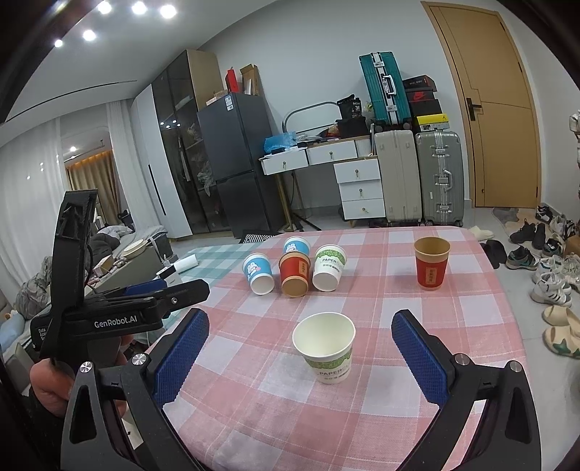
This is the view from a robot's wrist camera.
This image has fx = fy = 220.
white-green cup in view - yep
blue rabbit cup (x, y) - (258, 272)
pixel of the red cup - (294, 274)
